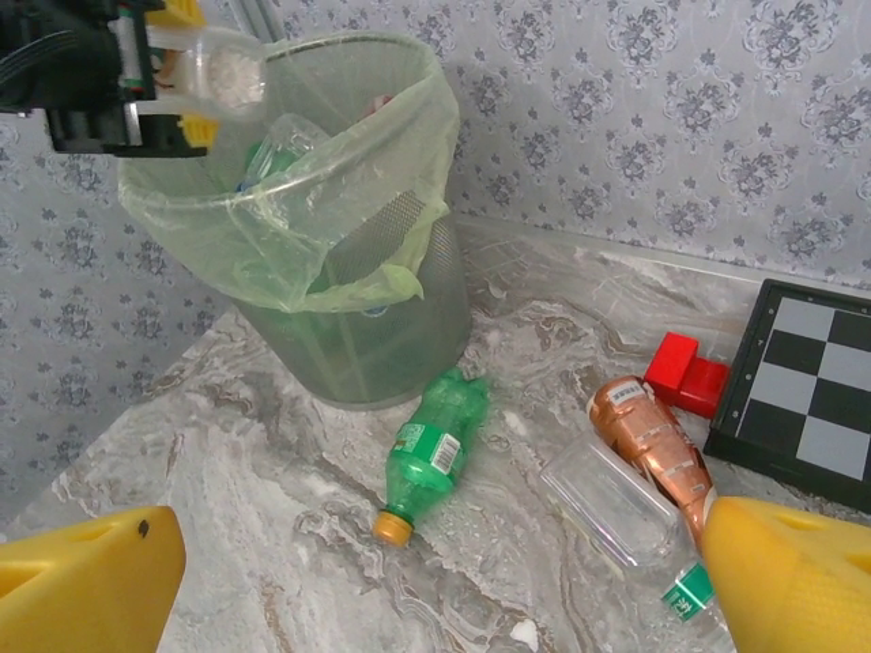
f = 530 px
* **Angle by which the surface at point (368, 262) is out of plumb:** 10 deg
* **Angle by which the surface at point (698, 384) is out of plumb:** 83 deg
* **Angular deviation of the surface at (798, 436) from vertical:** 89 deg
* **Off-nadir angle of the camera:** 44 deg
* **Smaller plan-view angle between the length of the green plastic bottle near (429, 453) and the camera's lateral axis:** 65 deg
